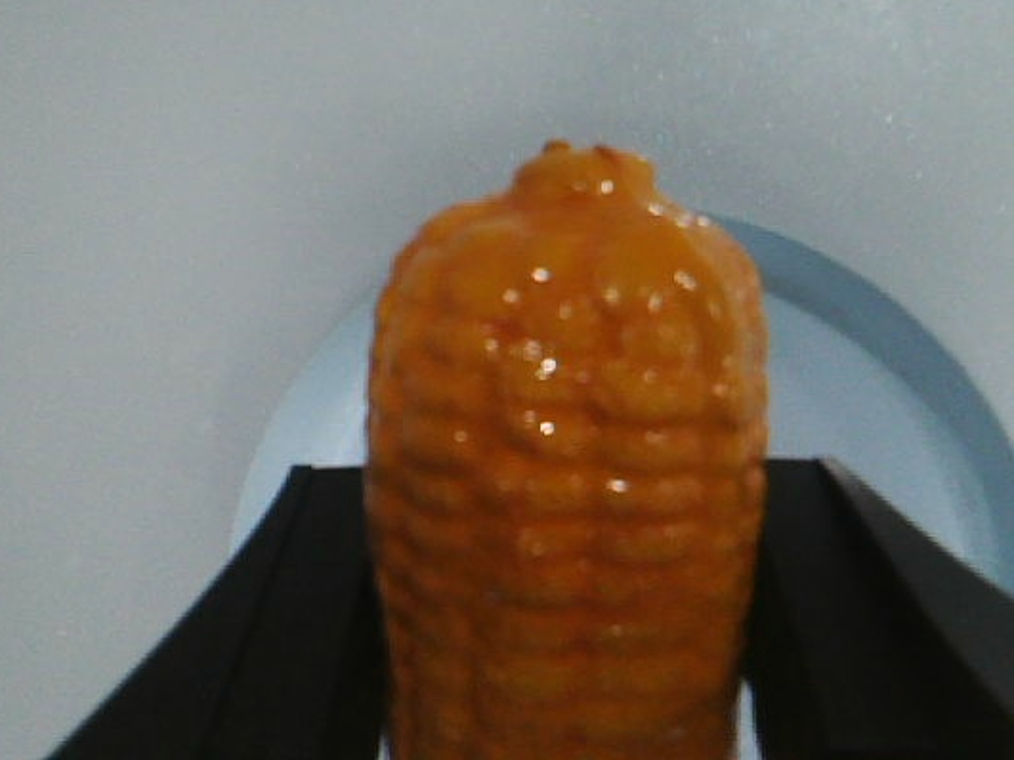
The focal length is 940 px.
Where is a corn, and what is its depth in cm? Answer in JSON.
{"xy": [570, 386], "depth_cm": 8.6}
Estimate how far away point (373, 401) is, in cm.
9.6
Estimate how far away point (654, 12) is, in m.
0.25
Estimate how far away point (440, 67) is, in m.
0.25
